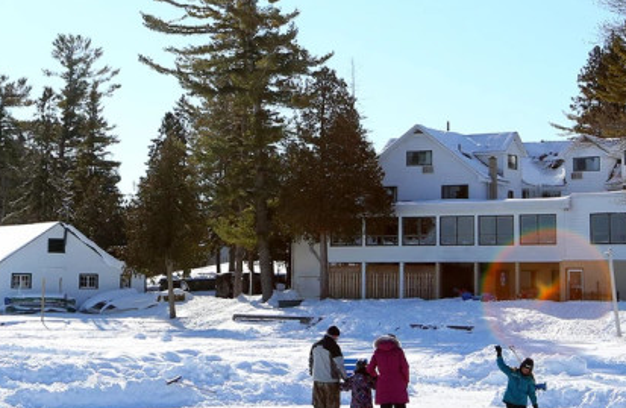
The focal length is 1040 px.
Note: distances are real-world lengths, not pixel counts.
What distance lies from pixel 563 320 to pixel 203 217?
21.0 meters

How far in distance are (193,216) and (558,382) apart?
32437 millimetres

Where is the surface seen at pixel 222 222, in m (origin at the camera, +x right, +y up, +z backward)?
(-4.53, -0.90, -53.09)

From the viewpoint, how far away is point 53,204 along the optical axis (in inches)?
2920

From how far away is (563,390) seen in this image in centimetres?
1904

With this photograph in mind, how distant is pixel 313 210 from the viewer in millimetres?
48985

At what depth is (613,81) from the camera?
65643 millimetres

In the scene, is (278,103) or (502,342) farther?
(278,103)

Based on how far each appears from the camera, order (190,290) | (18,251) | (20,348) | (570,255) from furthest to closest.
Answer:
(190,290)
(18,251)
(570,255)
(20,348)

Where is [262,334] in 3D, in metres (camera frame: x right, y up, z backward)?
(-1.81, -4.77, -38.73)

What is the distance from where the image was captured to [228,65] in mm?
53110

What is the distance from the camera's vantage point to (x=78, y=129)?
7723 cm

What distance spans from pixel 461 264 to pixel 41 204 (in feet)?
112

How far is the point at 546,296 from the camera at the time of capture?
47667 mm

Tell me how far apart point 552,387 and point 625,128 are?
85.8ft

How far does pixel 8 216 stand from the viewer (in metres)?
72.2

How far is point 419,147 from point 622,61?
18.2m

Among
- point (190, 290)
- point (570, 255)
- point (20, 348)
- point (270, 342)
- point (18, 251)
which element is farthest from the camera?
point (190, 290)

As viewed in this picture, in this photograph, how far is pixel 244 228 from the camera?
52.3 metres

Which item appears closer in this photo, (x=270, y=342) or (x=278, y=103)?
(x=270, y=342)

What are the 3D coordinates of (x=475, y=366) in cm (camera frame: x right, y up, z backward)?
(363, -363, -2321)

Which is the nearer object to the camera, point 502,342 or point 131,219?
point 502,342

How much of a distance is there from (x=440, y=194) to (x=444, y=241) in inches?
139
